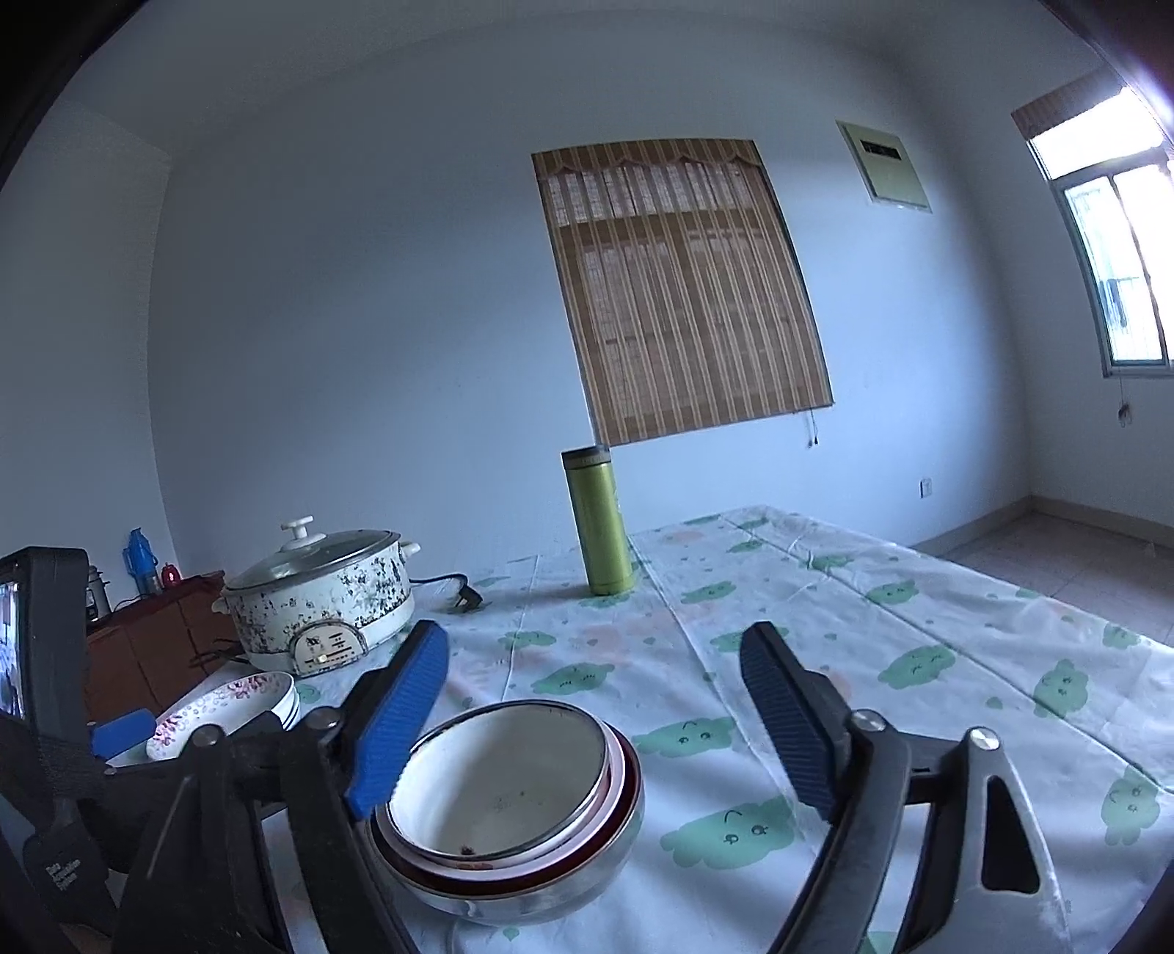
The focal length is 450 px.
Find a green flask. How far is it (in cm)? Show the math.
Pixel: (588, 465)
Edges: (577, 525), (621, 516)
Span in pixels = √((621 - 577)² + (525 - 516)²) = 45 px
Actual span ≈ 5.7 cm
Distance = focal length × actual span / span in pixels = 450 × 5.7 / 45 = 57.0 cm
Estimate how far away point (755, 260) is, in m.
1.843
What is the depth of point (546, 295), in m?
1.813
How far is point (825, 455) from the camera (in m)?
1.963
